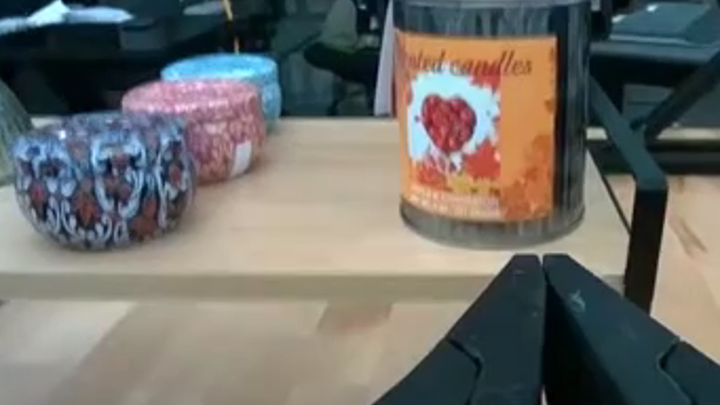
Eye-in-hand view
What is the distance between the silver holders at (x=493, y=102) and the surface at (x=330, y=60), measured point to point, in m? around 2.783 m
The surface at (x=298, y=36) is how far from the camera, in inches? around 136.8 in
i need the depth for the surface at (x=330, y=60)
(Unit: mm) around 2950 mm
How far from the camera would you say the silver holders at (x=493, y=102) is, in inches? around 9.1 in
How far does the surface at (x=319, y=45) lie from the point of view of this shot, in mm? around 3060 mm
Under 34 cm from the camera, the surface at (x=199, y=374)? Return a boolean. false
